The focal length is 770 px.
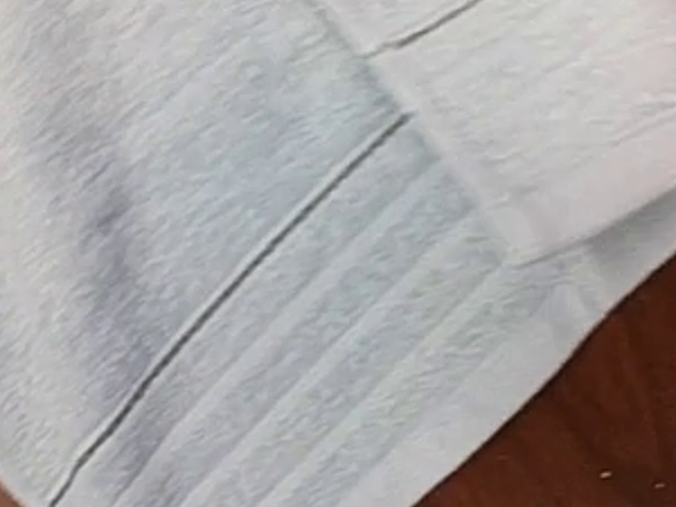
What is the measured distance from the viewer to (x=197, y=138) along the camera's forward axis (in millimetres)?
188

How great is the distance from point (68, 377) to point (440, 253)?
100 millimetres

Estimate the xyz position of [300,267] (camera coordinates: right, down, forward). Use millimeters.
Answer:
(-9, 3, 188)

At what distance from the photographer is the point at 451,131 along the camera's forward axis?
0.595ft

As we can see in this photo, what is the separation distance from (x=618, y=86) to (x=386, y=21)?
6.0 cm

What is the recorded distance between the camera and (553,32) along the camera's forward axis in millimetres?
176

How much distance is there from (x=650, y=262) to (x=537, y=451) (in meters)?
0.058

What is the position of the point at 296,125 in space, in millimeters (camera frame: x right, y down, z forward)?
(-10, -32, 188)

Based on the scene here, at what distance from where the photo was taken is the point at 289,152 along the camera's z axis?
188mm

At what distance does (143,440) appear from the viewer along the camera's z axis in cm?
18.9

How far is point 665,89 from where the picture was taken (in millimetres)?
159

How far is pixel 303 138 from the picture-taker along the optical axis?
7.38 inches

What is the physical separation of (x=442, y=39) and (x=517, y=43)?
0.061 ft

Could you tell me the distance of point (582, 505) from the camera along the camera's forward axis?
0.188 meters

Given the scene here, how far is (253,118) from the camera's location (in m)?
0.188

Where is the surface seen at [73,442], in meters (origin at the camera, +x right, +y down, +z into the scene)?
(-0.070, 0.048, 0.189)

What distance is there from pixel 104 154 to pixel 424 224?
8.3 centimetres

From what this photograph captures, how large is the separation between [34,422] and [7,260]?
43 mm
